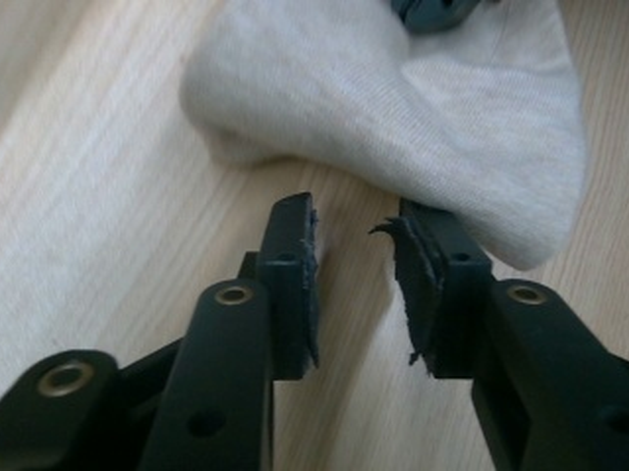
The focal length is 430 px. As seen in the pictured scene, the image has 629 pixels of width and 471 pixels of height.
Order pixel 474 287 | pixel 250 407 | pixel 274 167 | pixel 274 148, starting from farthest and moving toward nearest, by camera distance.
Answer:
1. pixel 274 167
2. pixel 274 148
3. pixel 474 287
4. pixel 250 407

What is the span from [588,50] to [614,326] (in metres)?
0.092

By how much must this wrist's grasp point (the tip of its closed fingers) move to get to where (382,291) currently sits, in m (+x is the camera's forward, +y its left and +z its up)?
(0.002, -0.006, -0.008)

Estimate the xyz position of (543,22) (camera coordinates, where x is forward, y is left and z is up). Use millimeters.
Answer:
(105, -57, 53)

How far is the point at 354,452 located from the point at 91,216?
8.9 cm

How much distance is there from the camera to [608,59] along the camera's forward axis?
0.142 metres

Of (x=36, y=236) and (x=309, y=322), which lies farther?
(x=36, y=236)

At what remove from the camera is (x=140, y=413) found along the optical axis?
6.3cm

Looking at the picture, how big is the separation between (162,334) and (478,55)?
0.106 metres

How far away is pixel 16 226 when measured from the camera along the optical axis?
10.7 cm

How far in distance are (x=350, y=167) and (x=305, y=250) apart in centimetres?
2.1

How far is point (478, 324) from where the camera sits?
7.6cm

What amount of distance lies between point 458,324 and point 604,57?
0.408 feet

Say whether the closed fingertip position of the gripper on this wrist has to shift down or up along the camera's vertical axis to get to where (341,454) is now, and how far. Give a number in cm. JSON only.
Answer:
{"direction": "down", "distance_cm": 4.7}

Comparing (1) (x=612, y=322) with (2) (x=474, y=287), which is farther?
(1) (x=612, y=322)

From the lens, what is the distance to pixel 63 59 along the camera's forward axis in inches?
4.59

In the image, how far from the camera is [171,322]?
107 millimetres

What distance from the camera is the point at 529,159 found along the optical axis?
0.086m

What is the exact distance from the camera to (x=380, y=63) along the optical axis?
0.278 feet

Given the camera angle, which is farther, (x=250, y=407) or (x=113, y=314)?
(x=113, y=314)

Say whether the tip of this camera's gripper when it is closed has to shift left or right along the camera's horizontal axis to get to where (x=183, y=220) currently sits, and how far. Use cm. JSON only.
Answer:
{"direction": "left", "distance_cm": 4.7}

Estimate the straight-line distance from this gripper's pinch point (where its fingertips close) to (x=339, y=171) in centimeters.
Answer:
2.7

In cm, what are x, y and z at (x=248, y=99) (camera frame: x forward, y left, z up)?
(8.4, 1.3, 2.7)

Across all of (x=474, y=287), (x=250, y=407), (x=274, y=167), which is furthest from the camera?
(x=274, y=167)

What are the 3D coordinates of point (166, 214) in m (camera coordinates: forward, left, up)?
(0.112, 0.038, 0.005)

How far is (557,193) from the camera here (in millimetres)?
83

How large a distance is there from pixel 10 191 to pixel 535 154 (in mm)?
124
